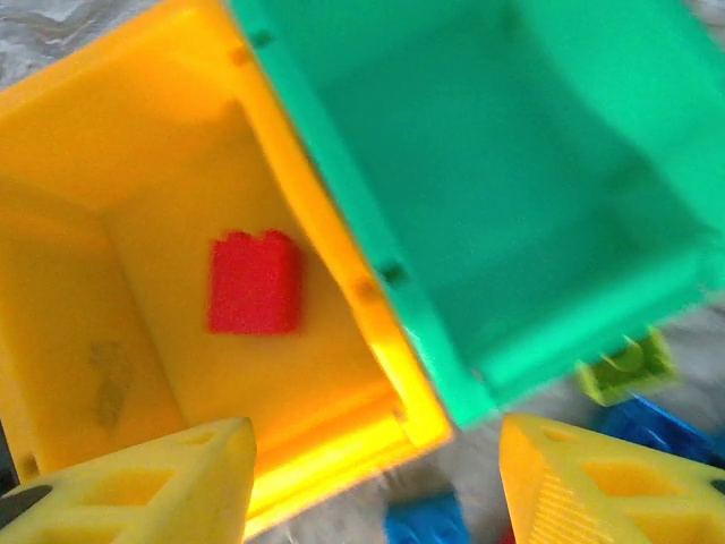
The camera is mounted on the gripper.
spatial distance the spot at (101, 323) to the yellow-orange bin at (171, 147): 8.5 cm
range to the yellow-orange bin at (171, 147): 20.7 cm
the spot at (440, 465) depth value: 19.6 cm
closer to camera (the spot at (101, 323) vs the spot at (478, 107)): The spot at (101, 323)
camera-to-spot at (672, 159) distance: 15.4 cm
the spot at (512, 286) ↔ the spot at (334, 500) distance: 12.5 cm
farthest of the spot at (64, 129) and the spot at (334, 500): The spot at (334, 500)
Euclidean the spot at (478, 107)–the spot at (440, 465): 16.6 cm
